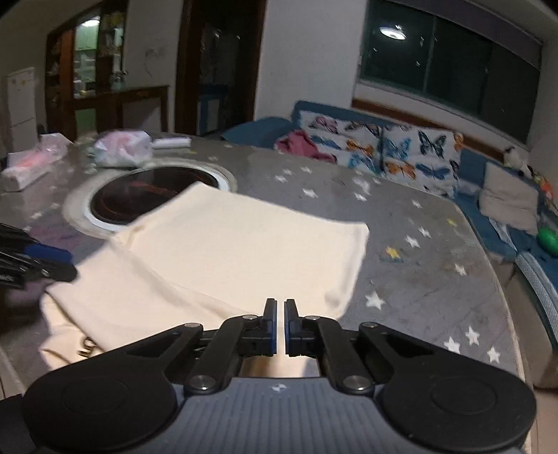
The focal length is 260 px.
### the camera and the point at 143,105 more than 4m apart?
nope

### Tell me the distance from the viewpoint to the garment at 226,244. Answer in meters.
around 0.30m

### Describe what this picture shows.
A black gripper is in front of a dark, star-patterned table with cream cloth spread on it, in a room with a blue sofa and patterned cushions behind.

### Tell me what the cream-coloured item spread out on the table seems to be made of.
Fabric

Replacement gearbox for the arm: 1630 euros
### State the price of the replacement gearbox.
The replacement gearbox costs 1630 euros.

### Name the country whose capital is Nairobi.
Nairobi is the capital of Kenya.

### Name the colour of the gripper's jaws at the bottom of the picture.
Black

